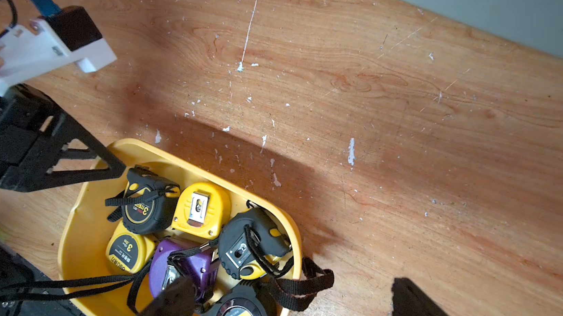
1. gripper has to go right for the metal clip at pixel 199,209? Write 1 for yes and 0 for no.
0
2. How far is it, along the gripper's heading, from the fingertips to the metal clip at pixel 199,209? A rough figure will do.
That'd be 13 centimeters.
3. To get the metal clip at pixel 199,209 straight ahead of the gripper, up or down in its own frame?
It's down in the gripper's frame.
